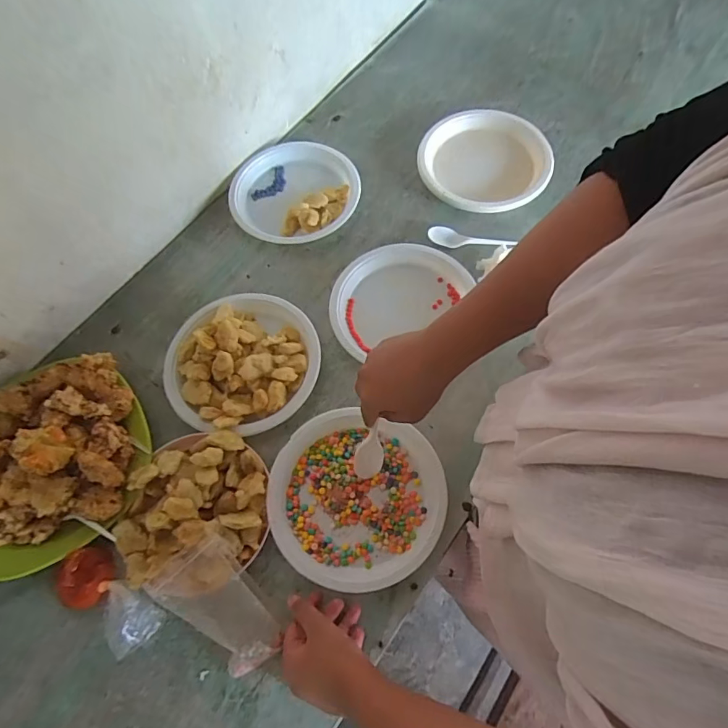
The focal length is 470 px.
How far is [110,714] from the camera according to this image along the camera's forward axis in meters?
0.488

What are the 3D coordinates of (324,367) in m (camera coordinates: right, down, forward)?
(-0.055, 0.005, 0.643)

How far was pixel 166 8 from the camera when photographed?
1.740 feet

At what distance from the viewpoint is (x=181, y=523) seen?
516mm

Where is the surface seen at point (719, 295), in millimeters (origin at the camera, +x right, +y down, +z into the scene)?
(134, -26, 176)

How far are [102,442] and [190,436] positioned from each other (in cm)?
9.8

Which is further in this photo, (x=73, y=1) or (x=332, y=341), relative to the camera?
(x=332, y=341)

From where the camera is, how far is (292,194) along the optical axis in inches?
29.98

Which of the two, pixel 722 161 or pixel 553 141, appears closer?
pixel 722 161

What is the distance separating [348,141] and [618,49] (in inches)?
21.58

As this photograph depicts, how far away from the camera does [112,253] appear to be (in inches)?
25.97

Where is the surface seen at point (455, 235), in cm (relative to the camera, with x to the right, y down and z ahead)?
(14.0, -19.7, 71.5)

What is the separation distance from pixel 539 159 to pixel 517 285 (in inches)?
18.28

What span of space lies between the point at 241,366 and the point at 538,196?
507 millimetres

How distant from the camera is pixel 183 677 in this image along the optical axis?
0.499 m

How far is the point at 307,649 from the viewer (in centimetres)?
45.2

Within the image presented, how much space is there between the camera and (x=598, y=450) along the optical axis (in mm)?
196

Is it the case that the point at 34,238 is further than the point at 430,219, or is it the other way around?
the point at 430,219

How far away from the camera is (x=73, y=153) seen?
0.545 metres

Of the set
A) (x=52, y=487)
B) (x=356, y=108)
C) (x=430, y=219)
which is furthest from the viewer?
(x=356, y=108)

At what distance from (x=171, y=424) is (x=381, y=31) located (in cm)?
81.7

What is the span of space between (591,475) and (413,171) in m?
0.671

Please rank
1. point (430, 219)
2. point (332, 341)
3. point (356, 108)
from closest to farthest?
point (332, 341), point (430, 219), point (356, 108)
